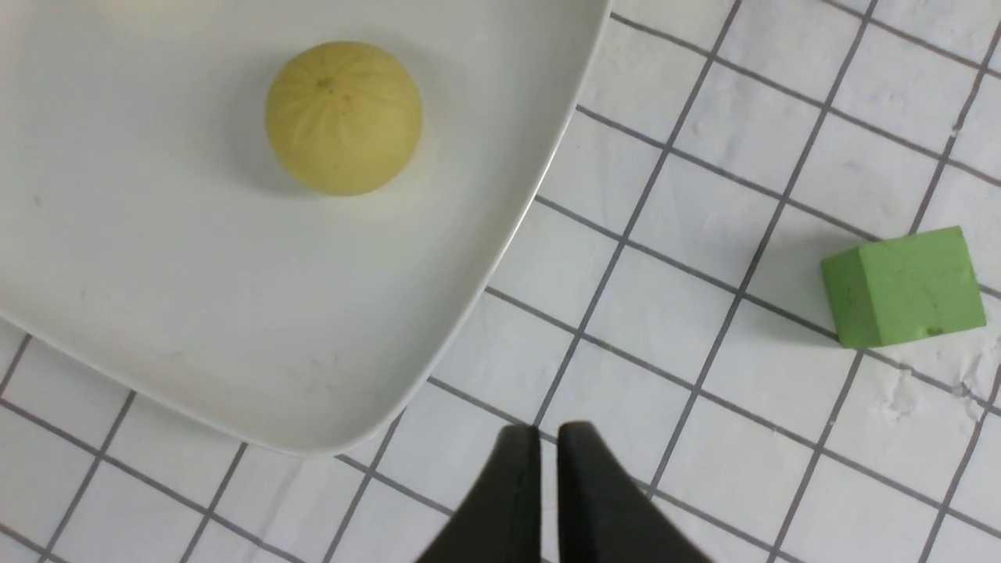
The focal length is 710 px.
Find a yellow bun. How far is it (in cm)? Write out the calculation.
Pixel: (346, 114)
Edges: (266, 118), (421, 118)
Size in the image = 421 − 266 = 155 px
True size ≈ 5.2 cm
Depth = focal length × true size ÷ size in the image = 710 × 5.2 ÷ 155 = 23.8 cm
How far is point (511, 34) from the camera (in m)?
0.277
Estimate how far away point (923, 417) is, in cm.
25.8
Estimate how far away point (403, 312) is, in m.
0.263
